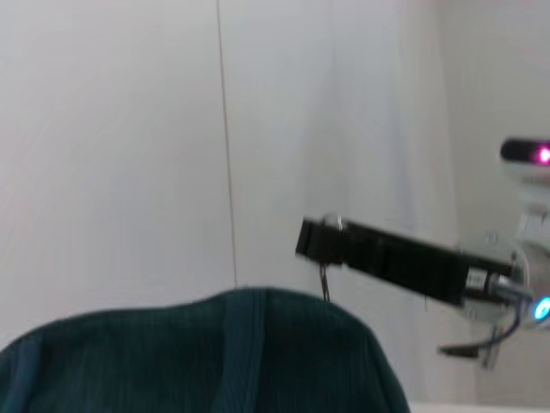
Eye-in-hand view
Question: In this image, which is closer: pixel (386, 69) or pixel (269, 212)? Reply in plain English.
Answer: Between pixel (269, 212) and pixel (386, 69), the nearer to the camera turns out to be pixel (269, 212).

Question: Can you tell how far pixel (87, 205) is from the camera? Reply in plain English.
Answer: Pixel (87, 205) appears at a camera distance of 53.8 cm.

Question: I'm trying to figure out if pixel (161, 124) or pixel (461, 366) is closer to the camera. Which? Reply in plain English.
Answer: Pixel (161, 124) and pixel (461, 366) differ in depth, and the closer of them is pixel (161, 124).

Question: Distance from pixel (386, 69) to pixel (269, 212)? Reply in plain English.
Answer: The segment joining pixel (269, 212) and pixel (386, 69) has a length of 65.9 cm.

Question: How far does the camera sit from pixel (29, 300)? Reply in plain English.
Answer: The z-distance from the camera to pixel (29, 300) is 47.7 cm.

